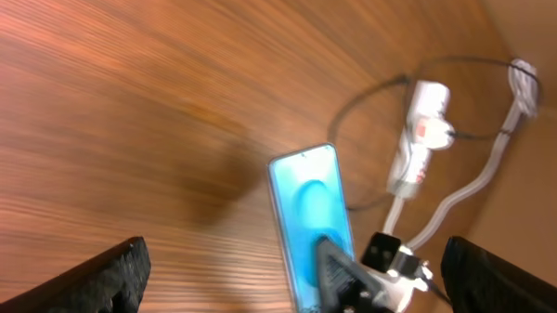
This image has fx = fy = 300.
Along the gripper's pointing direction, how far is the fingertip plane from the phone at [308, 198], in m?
around 0.136 m
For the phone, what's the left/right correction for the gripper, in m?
right by 0.010 m
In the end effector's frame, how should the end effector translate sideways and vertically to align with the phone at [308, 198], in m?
right by 0.010 m, then down by 0.077 m
